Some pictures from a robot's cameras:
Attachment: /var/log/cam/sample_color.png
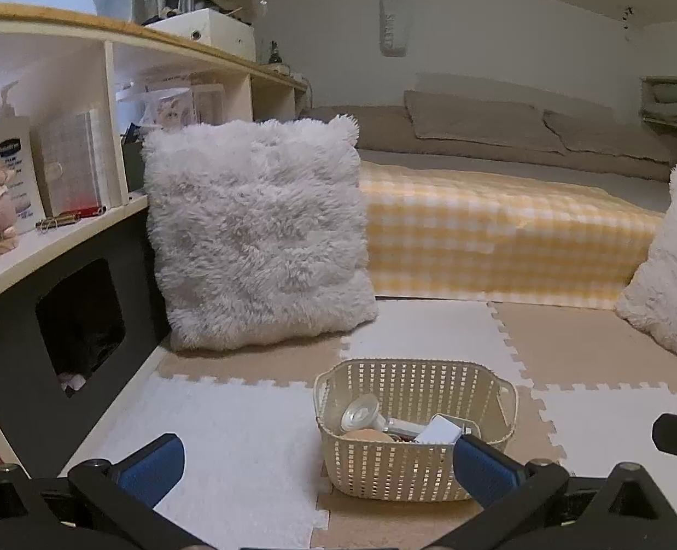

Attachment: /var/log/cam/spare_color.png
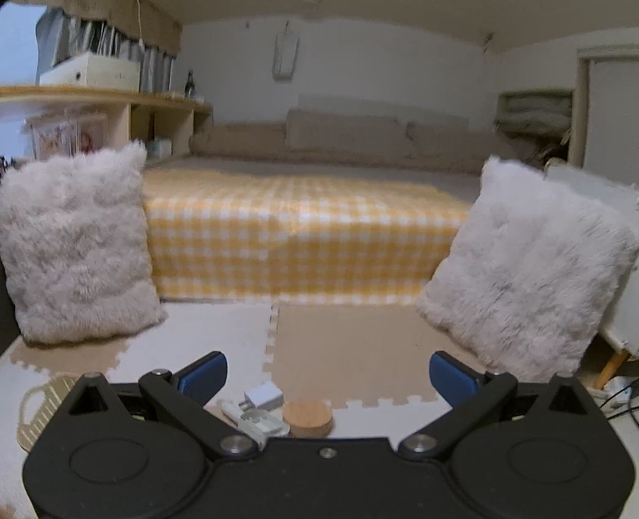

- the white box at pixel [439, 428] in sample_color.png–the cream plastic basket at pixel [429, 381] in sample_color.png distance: 3 inches
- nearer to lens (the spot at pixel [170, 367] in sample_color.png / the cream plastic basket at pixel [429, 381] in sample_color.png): the cream plastic basket at pixel [429, 381] in sample_color.png
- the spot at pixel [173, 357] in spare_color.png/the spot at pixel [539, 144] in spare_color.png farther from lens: the spot at pixel [539, 144] in spare_color.png
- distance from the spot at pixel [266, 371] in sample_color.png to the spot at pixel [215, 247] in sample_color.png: 8 inches
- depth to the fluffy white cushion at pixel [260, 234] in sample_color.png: 24 inches
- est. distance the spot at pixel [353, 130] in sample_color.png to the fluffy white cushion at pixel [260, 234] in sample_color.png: 10 inches
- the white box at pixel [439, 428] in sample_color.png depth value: 16 inches
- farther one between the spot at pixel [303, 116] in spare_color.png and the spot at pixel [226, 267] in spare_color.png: the spot at pixel [303, 116] in spare_color.png
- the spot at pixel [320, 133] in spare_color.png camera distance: 65 inches
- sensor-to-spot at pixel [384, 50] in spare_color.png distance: 66 inches
